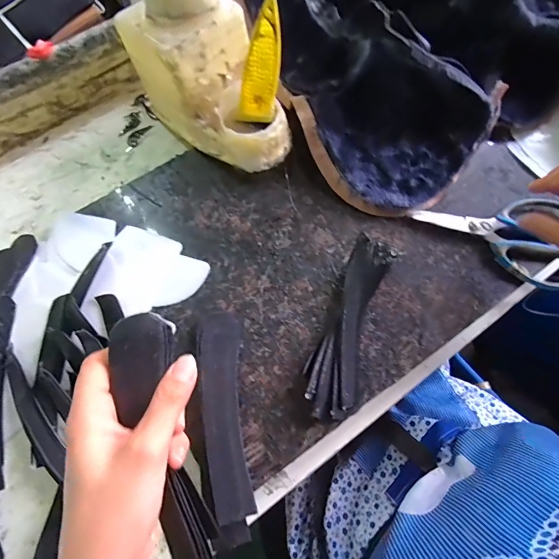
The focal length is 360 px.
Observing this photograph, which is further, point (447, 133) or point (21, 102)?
point (21, 102)

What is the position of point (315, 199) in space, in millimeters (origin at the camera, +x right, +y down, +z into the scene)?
(42, -93, 414)

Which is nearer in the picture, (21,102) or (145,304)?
(145,304)

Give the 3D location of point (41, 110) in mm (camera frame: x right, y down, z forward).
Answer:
(-309, -219, 462)

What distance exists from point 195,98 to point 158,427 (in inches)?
13.14

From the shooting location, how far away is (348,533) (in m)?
0.377

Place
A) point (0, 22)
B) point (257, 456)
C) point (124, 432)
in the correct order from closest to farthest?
point (124, 432) → point (257, 456) → point (0, 22)

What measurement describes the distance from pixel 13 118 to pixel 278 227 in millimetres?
367

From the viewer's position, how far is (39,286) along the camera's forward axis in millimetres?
388

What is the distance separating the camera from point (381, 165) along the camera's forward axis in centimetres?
40.1

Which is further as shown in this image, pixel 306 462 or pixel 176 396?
pixel 306 462

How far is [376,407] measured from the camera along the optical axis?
372mm

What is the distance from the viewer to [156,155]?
0.462 m

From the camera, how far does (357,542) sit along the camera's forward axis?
1.197 ft

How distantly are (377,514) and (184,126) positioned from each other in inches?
18.82

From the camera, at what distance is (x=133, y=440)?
197mm

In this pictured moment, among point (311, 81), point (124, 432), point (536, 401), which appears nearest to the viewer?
point (124, 432)

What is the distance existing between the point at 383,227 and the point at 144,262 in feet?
0.882

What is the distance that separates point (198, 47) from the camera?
13.92 inches

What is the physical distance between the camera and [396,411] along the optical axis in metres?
0.434

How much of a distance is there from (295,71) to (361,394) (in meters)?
0.377

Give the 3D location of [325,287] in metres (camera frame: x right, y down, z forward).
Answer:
(0.049, 0.009, 0.382)

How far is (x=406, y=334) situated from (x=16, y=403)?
0.393 meters
